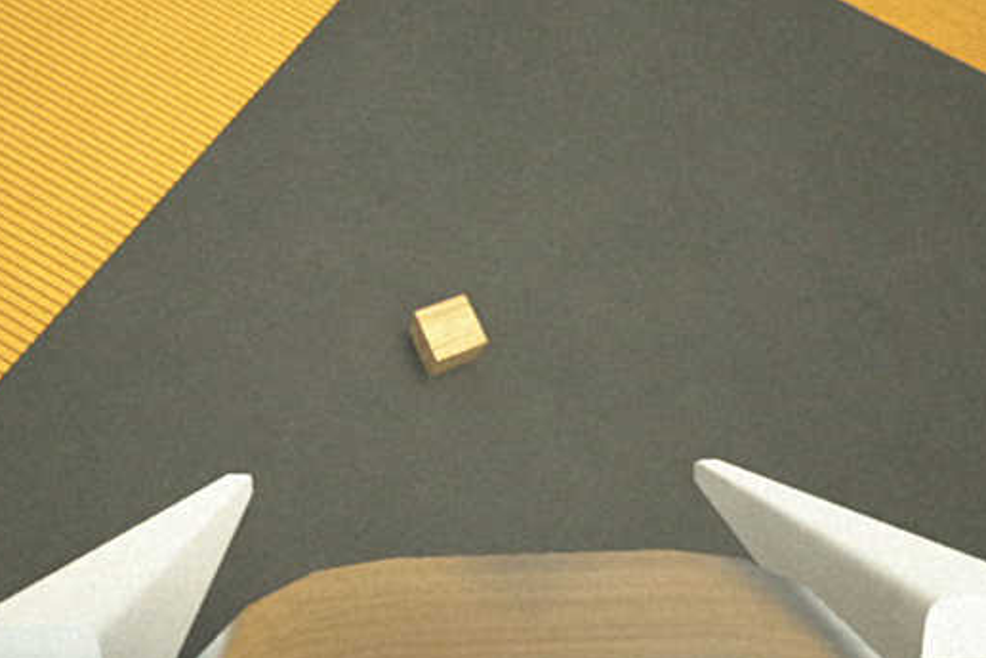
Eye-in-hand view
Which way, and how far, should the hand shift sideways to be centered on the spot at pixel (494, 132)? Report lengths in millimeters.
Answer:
For the spot at pixel (494, 132): 36 millimeters to the right.
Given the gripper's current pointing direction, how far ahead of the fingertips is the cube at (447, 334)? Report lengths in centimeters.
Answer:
About 18.2 centimeters.
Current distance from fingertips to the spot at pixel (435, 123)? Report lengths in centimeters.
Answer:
About 30.7 centimeters from the spot at pixel (435, 123).
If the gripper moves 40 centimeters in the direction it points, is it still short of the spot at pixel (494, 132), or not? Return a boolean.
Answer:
False
